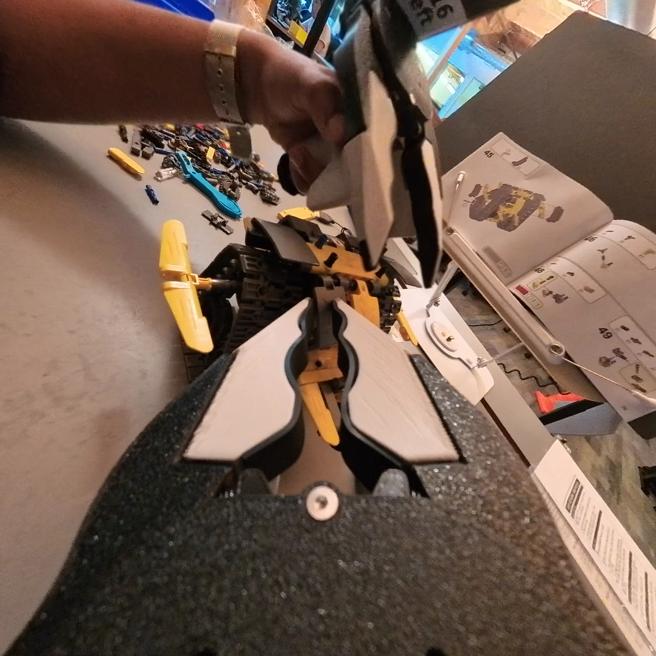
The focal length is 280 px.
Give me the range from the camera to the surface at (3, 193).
208 millimeters
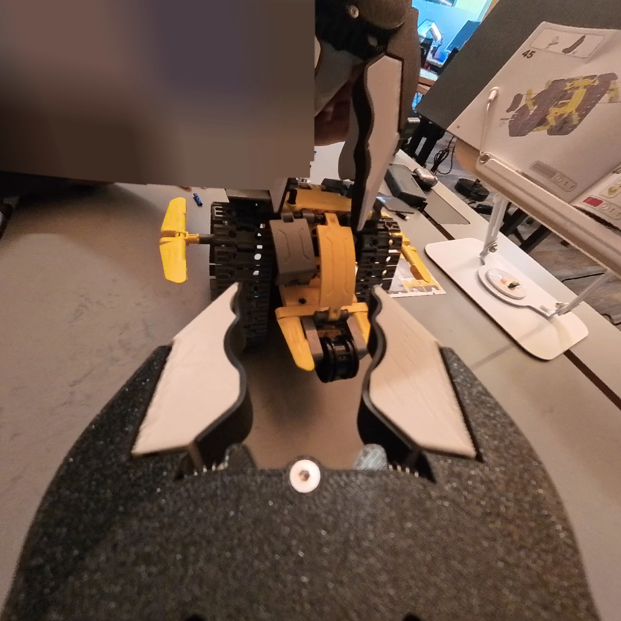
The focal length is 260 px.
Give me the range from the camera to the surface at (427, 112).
383 millimeters
